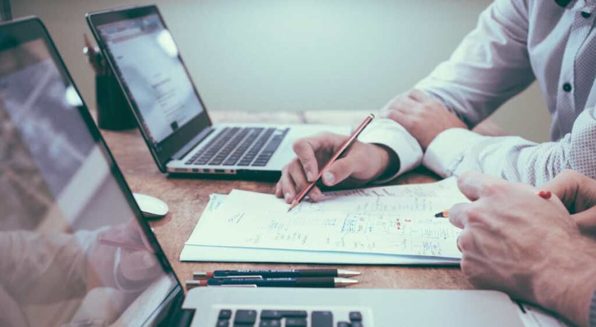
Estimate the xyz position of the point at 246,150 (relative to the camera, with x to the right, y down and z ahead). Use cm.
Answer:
(-11, -3, 81)

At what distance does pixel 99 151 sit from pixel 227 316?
190mm

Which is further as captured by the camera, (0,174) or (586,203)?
(586,203)

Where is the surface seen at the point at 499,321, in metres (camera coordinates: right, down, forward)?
(0.19, 0.15, 0.36)

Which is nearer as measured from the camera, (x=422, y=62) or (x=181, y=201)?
(x=181, y=201)

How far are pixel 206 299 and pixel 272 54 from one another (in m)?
1.73

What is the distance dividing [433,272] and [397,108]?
1.71 ft

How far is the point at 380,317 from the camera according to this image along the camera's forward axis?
0.35 m

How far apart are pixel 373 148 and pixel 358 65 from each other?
4.40ft

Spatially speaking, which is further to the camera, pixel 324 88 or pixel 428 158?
pixel 324 88

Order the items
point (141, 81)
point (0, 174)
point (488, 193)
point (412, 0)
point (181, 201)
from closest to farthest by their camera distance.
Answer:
point (0, 174), point (488, 193), point (181, 201), point (141, 81), point (412, 0)

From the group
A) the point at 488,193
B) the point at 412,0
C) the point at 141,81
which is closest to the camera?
the point at 488,193

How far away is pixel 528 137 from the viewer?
6.59 ft

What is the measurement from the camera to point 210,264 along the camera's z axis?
47 cm

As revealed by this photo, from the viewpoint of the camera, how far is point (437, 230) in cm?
52

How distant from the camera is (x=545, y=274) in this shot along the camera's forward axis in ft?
1.23

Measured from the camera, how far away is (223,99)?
2.06 m

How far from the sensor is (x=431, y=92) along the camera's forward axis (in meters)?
0.98

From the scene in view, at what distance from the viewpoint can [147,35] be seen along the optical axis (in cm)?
86

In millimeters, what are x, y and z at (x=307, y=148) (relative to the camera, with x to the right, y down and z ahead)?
(15, -25, 637)

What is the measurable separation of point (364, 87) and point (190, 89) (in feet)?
4.04

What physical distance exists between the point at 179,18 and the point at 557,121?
5.48 ft

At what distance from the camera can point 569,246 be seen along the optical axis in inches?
15.2
